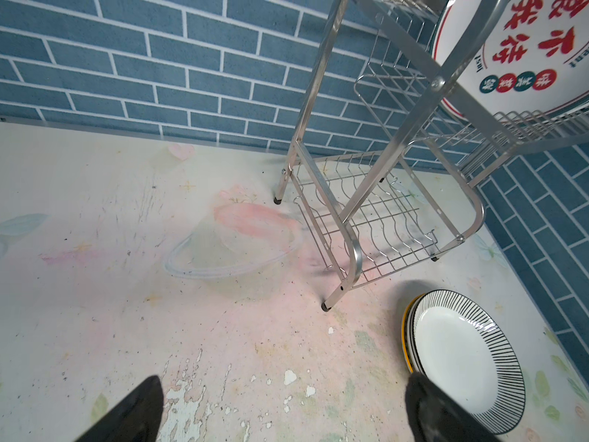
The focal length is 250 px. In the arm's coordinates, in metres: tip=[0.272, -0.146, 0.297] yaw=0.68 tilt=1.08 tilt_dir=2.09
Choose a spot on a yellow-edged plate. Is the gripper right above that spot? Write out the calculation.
Yellow-edged plate: at (404, 337)
Spot straight below the gripper: (221, 402)
Offset right in the image ~ 0.280 m
Offset up in the image ~ 0.086 m
Image right, in the arm's axes = (cos(yaw), sin(yaw)) = (cos(0.68), sin(0.68)) = (0.778, 0.629)
Image up, in the arm's axes = (-sin(yaw), cos(yaw)) = (-0.629, 0.778)
Move = offset right * image right + offset up * image up = 0.280 * (0.778, 0.629) + 0.086 * (-0.629, 0.778) = (0.164, 0.243) m
Goal = tip + move = (0.272, -0.146) + (0.164, 0.243) = (0.436, 0.097) m
Distance to move = sqrt(0.164**2 + 0.243**2) = 0.293 m
Lined up (within 0.02 m)? 0.293 >= 0.02, so no
